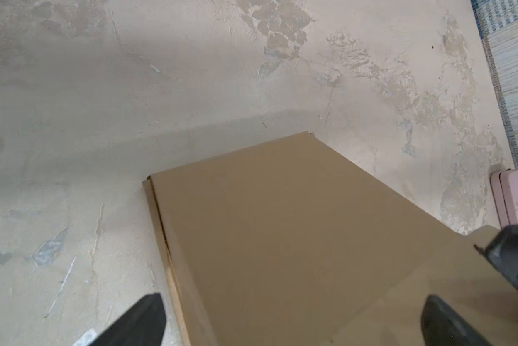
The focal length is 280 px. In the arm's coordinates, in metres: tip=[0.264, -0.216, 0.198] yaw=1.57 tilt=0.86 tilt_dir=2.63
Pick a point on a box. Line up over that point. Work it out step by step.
Box: at (288, 229)
Going straight down, the gripper lands at: (193, 261)
Gap right in the picture: about 0.033 m
Gap up in the picture: about 0.026 m
Picture right, in the arm's axes = (cos(yaw), sin(yaw)) = (cos(1.57), sin(1.57)) = (0.001, 1.000)
Picture up, in the arm's axes = (-sin(yaw), cos(yaw)) = (-1.000, 0.001)
Move = gap right * picture right + gap up * picture up = 0.033 * (0.001, 1.000) + 0.026 * (-1.000, 0.001) = (-0.026, 0.033) m
Target = tip + move = (0.264, -0.216) + (-0.026, 0.033) = (0.238, -0.183) m
Length of the move = sqrt((-0.026)^2 + 0.033^2) = 0.042 m
Lined up to begin with (within 0.02 m)? 0.042 >= 0.02, so no
